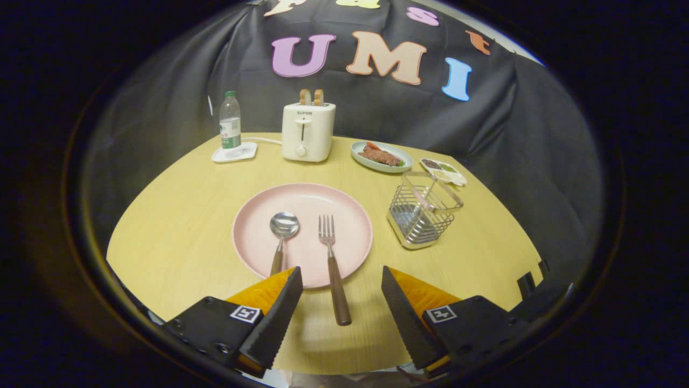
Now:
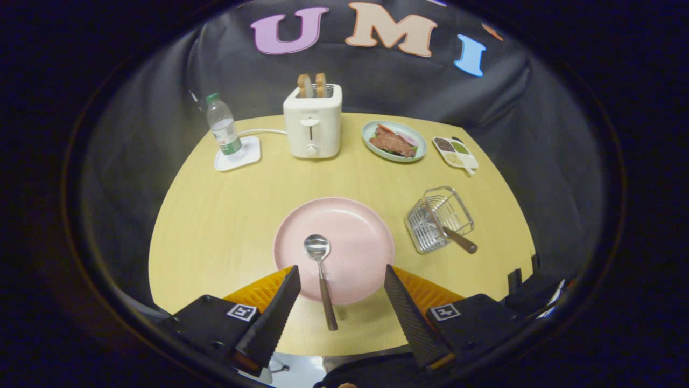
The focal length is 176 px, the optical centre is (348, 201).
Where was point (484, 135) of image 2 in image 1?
[474, 165]
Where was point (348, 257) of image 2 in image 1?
[318, 241]
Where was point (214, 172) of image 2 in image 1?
[210, 162]
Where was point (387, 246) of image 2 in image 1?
[366, 233]
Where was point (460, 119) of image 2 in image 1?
[449, 147]
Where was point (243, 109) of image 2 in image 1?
[251, 124]
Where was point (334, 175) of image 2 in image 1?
[319, 174]
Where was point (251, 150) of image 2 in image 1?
[248, 151]
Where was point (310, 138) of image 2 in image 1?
[302, 138]
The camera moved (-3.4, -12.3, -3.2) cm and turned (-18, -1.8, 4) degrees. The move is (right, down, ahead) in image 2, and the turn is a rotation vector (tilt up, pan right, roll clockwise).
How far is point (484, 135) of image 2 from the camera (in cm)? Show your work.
In image 1: (474, 165)
Lens distortion: too large to triangulate
Depth by eye ~ 72.6 cm
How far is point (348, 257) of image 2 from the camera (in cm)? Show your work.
In image 1: (318, 241)
Lens distortion: too large to triangulate
Depth by eye ~ 29.1 cm
